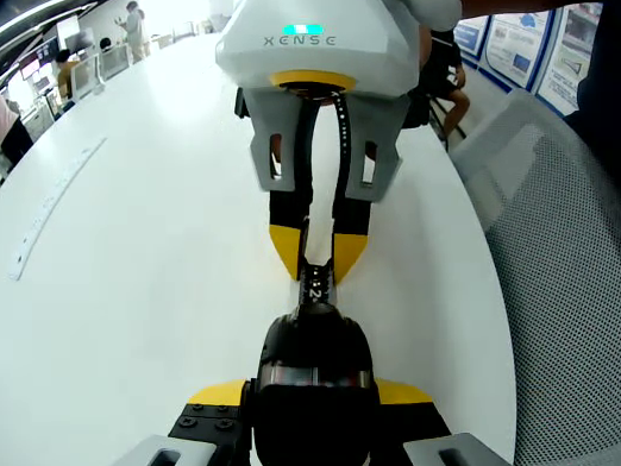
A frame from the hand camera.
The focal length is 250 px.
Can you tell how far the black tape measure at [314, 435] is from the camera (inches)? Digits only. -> 2.5
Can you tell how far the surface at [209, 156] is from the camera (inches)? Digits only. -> 11.4
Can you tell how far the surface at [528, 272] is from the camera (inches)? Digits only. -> 7.5
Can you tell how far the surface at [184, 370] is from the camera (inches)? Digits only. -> 5.8
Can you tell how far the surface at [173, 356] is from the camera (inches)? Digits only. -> 6.0
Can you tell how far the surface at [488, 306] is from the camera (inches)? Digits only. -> 6.9
